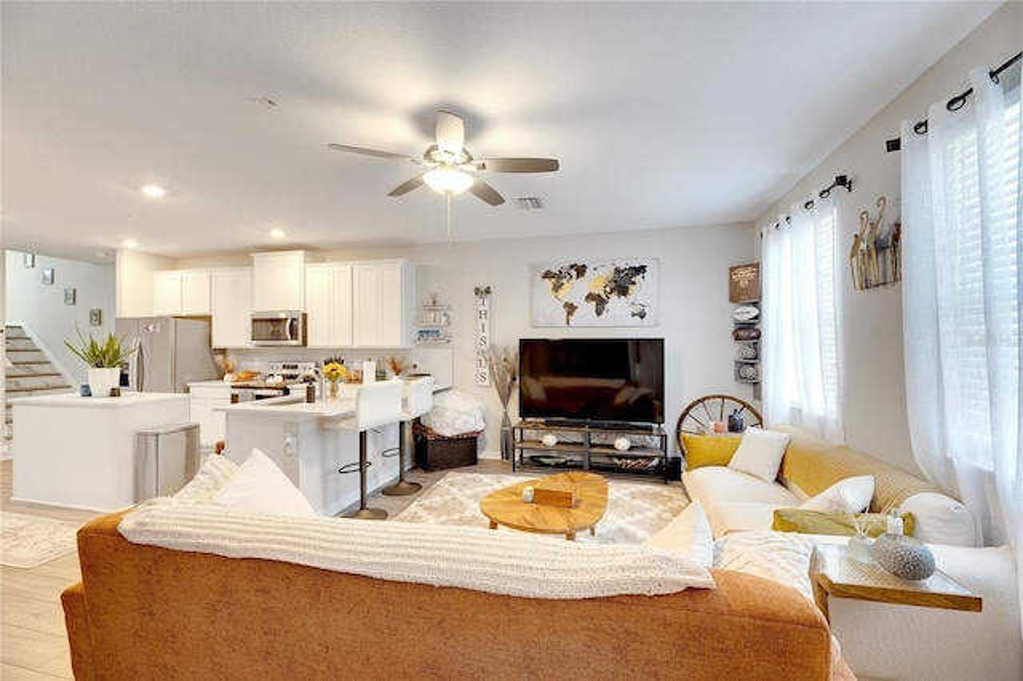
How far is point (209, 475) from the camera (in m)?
1.546
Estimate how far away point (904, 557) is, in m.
1.297
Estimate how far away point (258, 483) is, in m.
1.518
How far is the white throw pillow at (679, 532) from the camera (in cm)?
126.4
